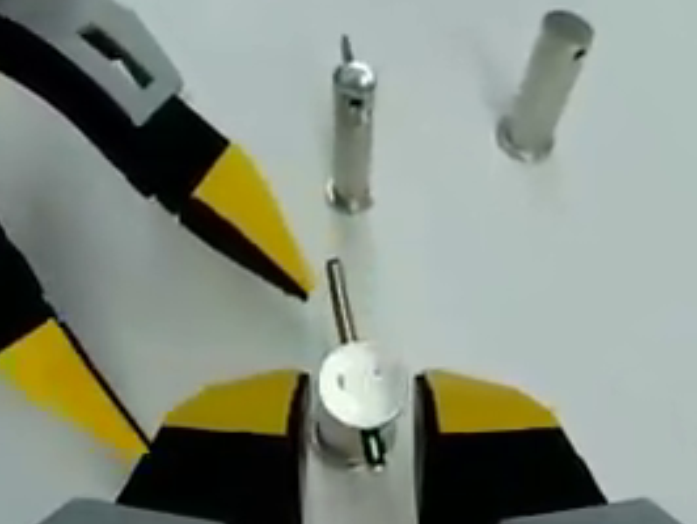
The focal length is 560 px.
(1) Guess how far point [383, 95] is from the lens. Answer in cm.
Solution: Roughly 23.6 cm.
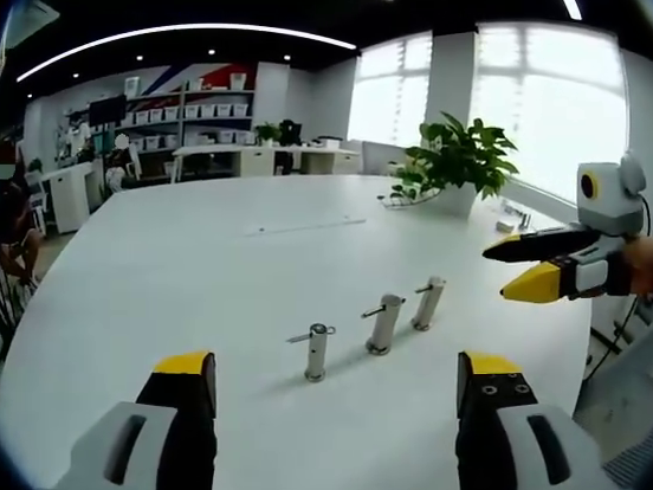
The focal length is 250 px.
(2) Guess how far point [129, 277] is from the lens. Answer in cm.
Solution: Roughly 29.4 cm.
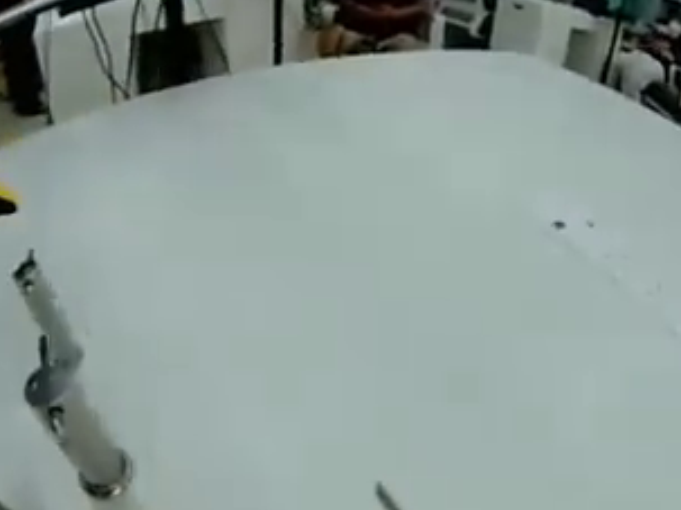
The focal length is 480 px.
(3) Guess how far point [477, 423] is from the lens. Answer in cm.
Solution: Roughly 20.4 cm.
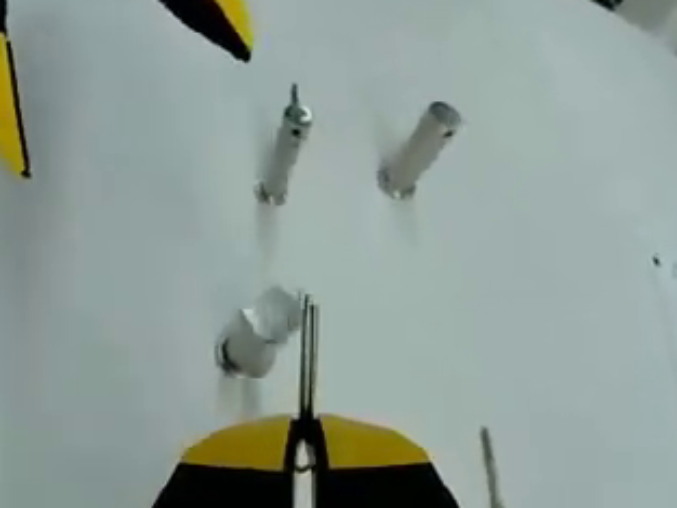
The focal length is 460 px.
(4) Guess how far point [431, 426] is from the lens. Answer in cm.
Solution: Roughly 22.0 cm.
